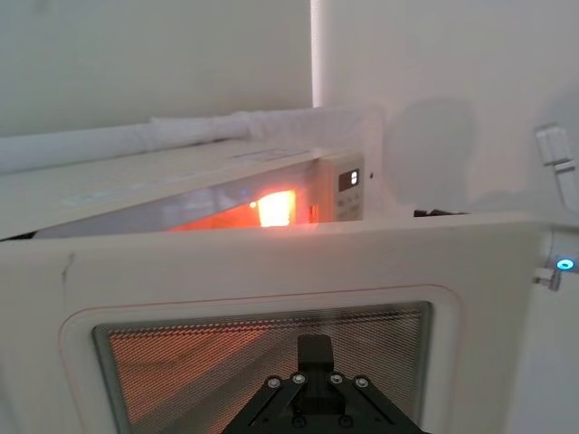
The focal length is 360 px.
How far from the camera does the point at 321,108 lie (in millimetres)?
911

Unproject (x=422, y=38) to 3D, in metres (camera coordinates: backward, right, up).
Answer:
(-1.025, 0.375, 0.516)

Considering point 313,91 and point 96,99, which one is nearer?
point 96,99

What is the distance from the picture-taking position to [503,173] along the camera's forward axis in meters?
1.034

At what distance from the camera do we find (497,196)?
1.060 m

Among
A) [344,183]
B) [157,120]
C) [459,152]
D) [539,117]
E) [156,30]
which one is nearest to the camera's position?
[344,183]

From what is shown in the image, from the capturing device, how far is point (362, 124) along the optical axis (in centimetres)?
105.7

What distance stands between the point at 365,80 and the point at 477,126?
0.359 m

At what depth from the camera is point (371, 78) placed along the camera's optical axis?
44.11 inches

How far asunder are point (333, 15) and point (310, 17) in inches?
3.82

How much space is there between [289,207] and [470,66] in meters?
0.838

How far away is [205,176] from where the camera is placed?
36.0 centimetres

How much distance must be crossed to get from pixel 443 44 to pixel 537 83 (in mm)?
267

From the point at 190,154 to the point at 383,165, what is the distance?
31.43 inches

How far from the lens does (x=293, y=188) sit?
1.438ft

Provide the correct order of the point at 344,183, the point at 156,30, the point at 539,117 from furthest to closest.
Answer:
the point at 539,117 > the point at 156,30 > the point at 344,183

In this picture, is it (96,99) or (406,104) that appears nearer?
(96,99)

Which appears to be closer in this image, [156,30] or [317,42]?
[156,30]

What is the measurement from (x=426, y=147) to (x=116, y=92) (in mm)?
870

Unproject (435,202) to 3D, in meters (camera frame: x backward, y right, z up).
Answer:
(-1.146, 0.457, 0.049)

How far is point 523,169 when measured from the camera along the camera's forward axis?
1.009 meters

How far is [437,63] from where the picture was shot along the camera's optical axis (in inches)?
40.43

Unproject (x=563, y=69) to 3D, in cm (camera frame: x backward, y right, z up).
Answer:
(-90.5, 68.8, 37.8)
